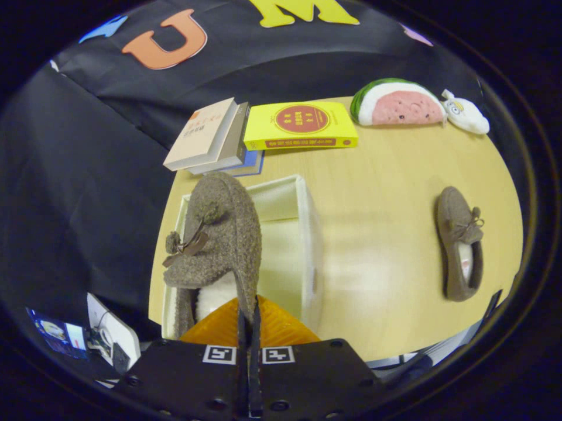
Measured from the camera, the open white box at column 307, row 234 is seven inches away.
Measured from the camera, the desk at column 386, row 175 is fourteen inches away.
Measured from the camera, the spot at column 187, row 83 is twenty inches away.
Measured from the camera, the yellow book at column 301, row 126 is sixteen inches away.
